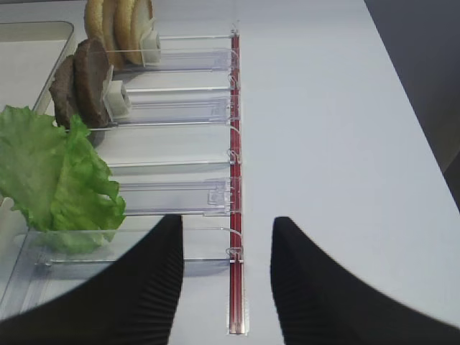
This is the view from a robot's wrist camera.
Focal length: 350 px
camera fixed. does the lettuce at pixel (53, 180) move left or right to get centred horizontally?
Right
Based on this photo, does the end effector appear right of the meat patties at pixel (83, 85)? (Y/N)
Y
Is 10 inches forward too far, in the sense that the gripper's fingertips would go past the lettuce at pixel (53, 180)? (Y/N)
Y
